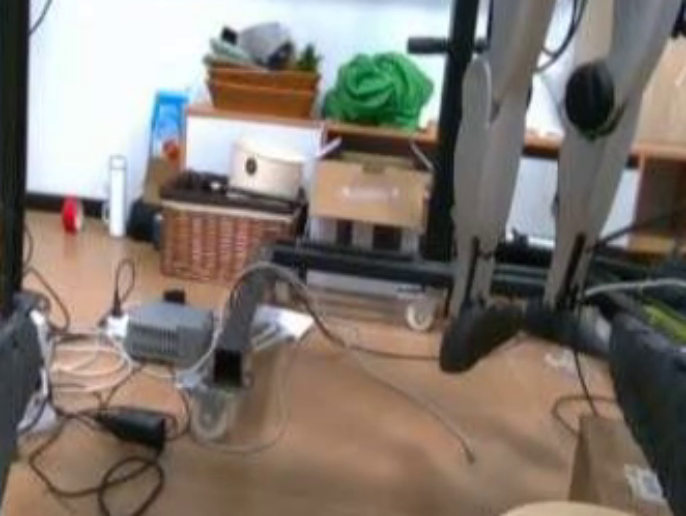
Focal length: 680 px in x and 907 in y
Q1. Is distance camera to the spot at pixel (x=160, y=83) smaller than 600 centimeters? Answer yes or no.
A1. yes

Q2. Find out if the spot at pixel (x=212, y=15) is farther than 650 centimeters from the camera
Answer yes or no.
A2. no

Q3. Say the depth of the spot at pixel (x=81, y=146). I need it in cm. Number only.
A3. 268

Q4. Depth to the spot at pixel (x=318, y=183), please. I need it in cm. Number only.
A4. 211

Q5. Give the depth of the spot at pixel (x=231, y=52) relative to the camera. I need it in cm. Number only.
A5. 236

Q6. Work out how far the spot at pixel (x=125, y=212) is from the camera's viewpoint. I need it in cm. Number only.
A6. 248

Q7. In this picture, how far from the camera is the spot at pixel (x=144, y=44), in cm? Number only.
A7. 263

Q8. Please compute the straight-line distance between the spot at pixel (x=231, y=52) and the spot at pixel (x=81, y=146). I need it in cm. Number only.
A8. 77

